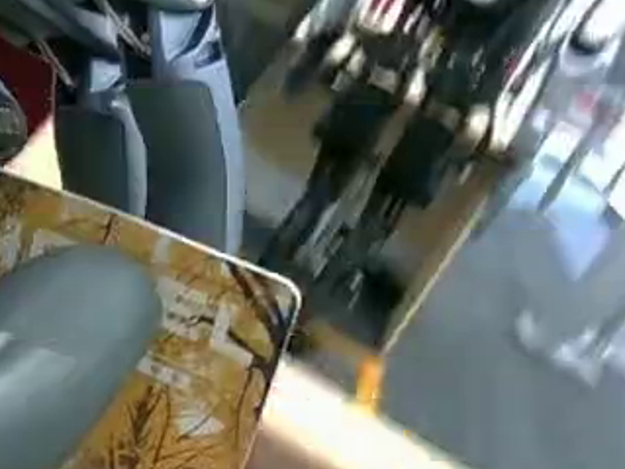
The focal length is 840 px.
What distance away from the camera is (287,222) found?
2299mm

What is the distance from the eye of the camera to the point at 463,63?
6.409ft

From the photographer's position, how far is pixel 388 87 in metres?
2.02

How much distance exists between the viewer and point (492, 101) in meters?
2.01

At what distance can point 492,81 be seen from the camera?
1979 millimetres

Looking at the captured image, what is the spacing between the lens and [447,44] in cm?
196.9

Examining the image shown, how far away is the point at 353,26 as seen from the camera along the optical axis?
2.08 metres
